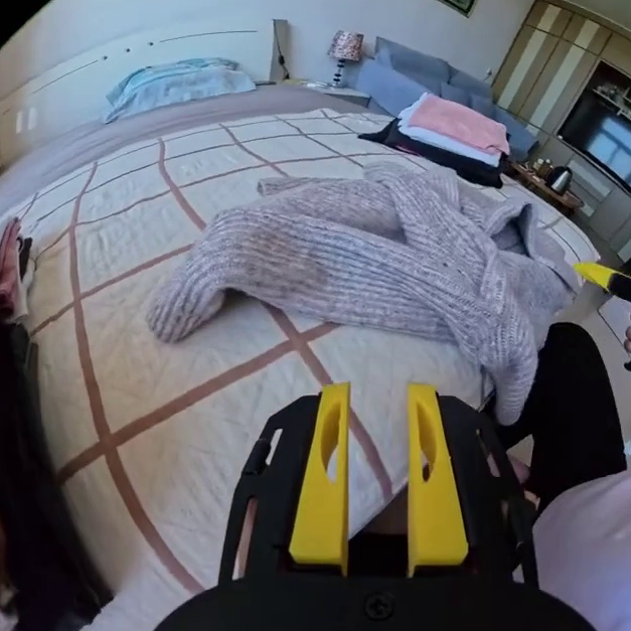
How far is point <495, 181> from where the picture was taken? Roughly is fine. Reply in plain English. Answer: Point <495, 181> has a depth from the camera of 70 centimeters.
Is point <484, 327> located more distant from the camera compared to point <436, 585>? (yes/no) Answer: yes
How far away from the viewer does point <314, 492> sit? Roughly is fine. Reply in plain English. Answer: Along the camera's viewing axis, point <314, 492> is 7 centimeters out.
